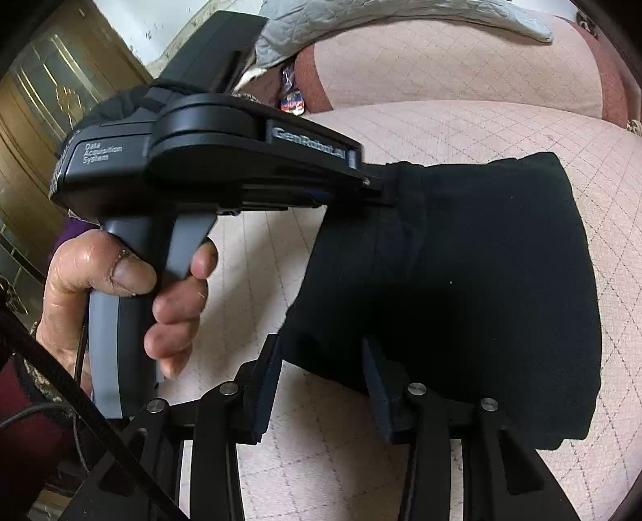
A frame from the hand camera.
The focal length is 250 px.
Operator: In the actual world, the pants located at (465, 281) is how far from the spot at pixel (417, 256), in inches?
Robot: 1.2 in
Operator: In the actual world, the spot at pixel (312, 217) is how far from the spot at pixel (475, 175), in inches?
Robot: 6.5 in
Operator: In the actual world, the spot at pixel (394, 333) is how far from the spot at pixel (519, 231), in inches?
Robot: 3.5 in
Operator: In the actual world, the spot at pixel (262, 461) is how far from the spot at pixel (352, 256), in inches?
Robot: 5.8 in
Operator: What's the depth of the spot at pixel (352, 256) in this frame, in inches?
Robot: 5.8 in
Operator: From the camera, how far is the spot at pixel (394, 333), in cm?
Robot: 12.8 cm
